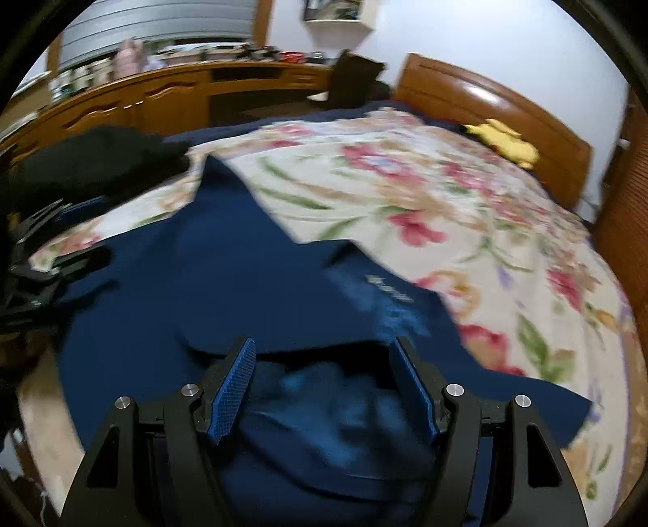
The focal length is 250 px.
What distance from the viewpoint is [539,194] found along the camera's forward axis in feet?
2.331

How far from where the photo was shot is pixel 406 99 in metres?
1.612

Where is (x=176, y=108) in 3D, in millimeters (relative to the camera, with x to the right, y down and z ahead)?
(-636, -717, 818)

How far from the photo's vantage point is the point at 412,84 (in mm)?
1535

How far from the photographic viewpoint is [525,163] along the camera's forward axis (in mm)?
1080

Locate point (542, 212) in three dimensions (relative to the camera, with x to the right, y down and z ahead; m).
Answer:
(0.648, -0.186, 0.550)

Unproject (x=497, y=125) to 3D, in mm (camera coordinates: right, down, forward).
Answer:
(1231, -1066, 1313)

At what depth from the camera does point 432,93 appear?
1.512 m

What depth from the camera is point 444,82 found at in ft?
4.688

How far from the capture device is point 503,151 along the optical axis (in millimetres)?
1139

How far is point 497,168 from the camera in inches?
30.68

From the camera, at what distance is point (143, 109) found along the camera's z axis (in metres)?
0.681
